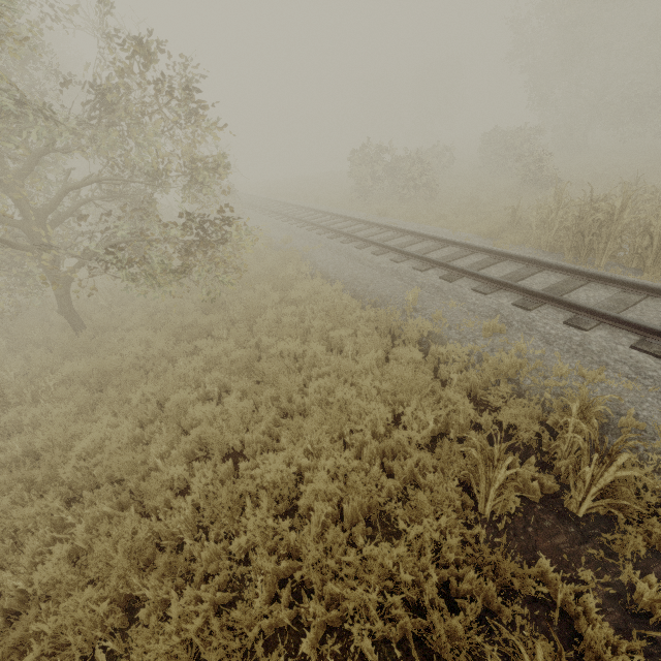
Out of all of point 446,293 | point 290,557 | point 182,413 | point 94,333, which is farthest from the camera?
point 94,333

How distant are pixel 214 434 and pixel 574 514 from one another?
193 inches

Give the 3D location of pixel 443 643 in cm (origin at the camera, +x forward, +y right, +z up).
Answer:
(296, 101, -281)

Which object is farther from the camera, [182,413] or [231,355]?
[231,355]

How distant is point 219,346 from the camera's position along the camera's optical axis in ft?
23.7

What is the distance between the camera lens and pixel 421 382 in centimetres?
558

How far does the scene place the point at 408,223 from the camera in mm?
14250

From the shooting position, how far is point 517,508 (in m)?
4.07

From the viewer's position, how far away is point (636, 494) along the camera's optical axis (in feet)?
12.9

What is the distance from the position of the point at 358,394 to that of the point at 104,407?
4.77 m

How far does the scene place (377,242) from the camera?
36.6 ft

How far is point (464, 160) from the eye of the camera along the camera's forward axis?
30844 millimetres

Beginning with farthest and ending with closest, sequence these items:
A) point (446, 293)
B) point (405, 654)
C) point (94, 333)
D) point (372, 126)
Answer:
1. point (372, 126)
2. point (94, 333)
3. point (446, 293)
4. point (405, 654)

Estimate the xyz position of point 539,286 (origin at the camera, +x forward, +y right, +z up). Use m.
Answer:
(7.41, 4.69, 0.98)

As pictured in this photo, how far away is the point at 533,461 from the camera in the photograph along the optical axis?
423 cm

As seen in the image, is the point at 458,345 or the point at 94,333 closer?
the point at 458,345

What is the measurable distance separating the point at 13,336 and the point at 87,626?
8.88m

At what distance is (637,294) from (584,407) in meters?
4.18

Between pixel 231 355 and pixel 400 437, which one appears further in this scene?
pixel 231 355

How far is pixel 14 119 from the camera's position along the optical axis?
6.32m

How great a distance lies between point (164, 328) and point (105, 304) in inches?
133

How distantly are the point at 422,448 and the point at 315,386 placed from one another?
6.83 ft
